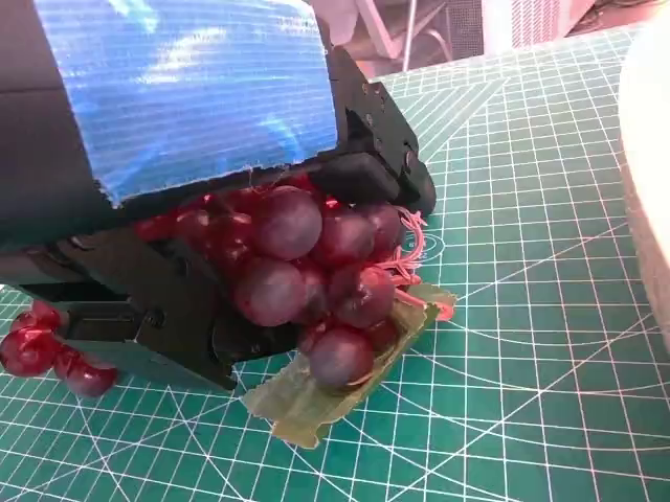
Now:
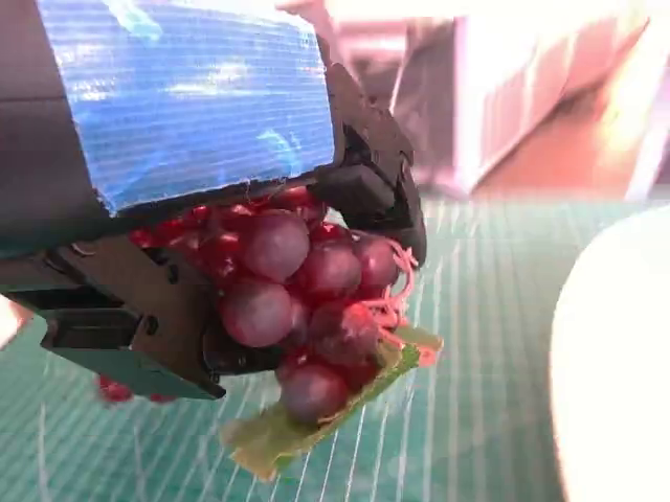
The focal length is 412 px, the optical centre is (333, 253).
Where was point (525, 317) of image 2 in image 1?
[578, 154]
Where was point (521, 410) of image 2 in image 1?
[581, 245]
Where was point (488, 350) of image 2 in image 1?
[535, 193]
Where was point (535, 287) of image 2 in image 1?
[589, 123]
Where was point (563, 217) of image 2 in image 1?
[621, 49]
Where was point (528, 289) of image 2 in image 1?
[580, 126]
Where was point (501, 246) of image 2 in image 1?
[544, 91]
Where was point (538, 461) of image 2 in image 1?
[607, 293]
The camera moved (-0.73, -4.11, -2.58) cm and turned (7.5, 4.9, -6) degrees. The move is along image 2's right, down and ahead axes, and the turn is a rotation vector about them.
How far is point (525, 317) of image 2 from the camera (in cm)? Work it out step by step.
In image 1: (578, 154)
Lens distortion: small
With the camera's turn undone = (578, 154) rotated by (-7.5, -4.9, 6) degrees = (534, 235)
Parallax in y = 235 - 317 = -82 px
Pixels from centre = 235 - 253 = -18 px
Depth = (focal length · move down - pixels from centre · move ahead) / parallax = (412 · (-4.11) - (-18) · (-2.58)) / (-82) = (-1693.32 - 46.44) / (-82) = -1739.76 / (-82) = 21.2 cm
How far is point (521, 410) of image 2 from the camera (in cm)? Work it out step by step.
In image 1: (581, 245)
Lens distortion: small
With the camera's turn undone = (581, 245) rotated by (-7.5, -4.9, 6) degrees = (534, 322)
Parallax in y = 322 - 410 = -88 px
Pixels from centre = 322 - 253 = 69 px
Depth = (focal length · move down - pixels from centre · move ahead) / parallax = (412 · (-4.11) - 69 · (-2.58)) / (-88) = (-1693.32 - (-178.02)) / (-88) = -1515.3 / (-88) = 17.2 cm
